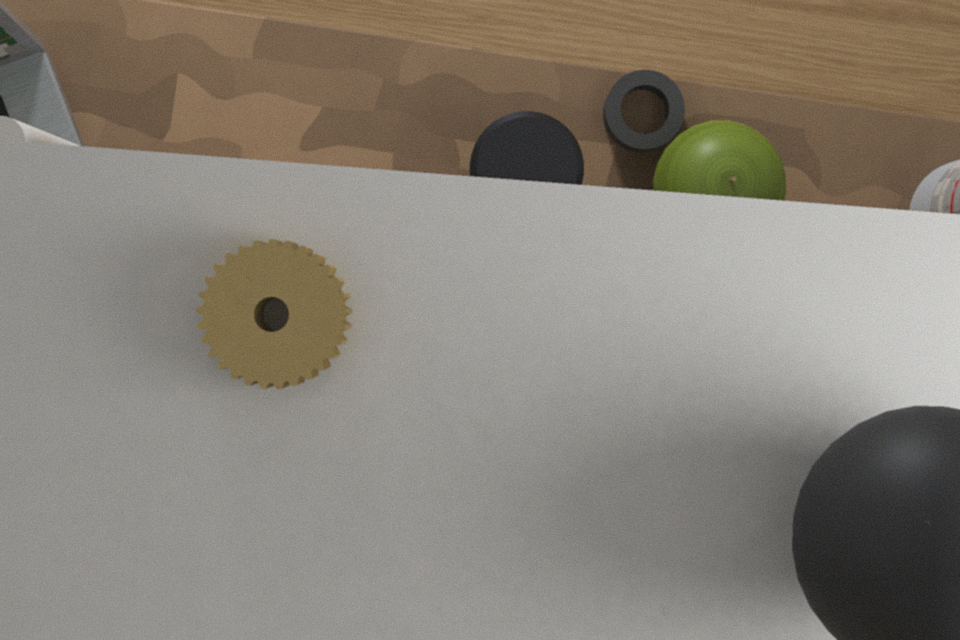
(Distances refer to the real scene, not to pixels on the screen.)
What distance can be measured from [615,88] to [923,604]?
23.33 inches

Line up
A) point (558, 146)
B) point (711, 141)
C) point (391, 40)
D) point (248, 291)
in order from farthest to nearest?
1. point (391, 40)
2. point (711, 141)
3. point (558, 146)
4. point (248, 291)

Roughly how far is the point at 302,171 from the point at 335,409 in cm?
6.5

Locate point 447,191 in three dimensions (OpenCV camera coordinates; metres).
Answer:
(-0.009, -0.035, 0.346)

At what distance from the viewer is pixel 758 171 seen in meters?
0.781

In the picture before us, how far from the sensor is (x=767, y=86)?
1.770 m

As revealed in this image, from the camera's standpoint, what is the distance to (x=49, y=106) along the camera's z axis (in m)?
0.845

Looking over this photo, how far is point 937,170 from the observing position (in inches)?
33.16

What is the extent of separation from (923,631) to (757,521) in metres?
0.067

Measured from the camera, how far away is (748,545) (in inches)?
13.65

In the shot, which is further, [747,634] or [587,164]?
[587,164]

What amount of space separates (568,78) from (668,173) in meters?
0.108

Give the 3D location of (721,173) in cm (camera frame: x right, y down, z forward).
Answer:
(14.7, -8.9, 77.8)

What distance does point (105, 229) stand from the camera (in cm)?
34.7

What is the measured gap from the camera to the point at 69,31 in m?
0.856

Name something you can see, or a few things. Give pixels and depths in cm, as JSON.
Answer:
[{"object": "gear", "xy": [248, 327], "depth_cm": 33.3}]

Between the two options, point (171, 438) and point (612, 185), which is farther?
point (612, 185)

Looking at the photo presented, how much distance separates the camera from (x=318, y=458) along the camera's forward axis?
0.347 meters
